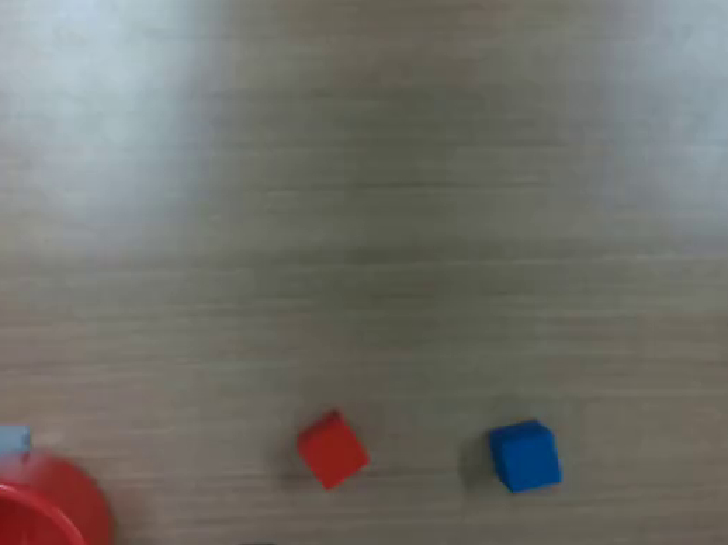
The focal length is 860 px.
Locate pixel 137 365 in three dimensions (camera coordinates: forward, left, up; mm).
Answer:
(417, 111, -46)

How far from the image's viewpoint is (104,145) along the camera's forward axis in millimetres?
409

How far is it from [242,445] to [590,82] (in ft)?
0.825

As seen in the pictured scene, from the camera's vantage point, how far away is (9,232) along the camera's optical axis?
407 mm

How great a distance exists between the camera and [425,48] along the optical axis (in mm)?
424

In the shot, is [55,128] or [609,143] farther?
[609,143]

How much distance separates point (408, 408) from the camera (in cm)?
43.4

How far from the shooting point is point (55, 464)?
0.402 metres

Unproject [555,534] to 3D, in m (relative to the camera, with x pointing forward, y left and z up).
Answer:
(0.447, -0.098, -0.135)

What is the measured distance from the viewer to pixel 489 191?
0.432 meters

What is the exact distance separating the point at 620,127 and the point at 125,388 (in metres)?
0.278

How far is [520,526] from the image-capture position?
1.459ft

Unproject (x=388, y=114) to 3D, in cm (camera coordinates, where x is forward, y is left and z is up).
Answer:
(42.4, -1.2, 7.8)

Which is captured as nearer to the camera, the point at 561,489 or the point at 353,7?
the point at 353,7

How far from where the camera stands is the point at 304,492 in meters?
0.431

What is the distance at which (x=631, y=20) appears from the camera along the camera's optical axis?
1.428ft

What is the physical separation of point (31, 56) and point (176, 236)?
0.107m

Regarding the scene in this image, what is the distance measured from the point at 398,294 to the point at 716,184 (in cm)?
17.2

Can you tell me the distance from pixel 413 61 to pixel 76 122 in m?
0.165

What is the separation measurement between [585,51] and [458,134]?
0.076 m

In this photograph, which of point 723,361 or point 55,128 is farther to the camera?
point 723,361
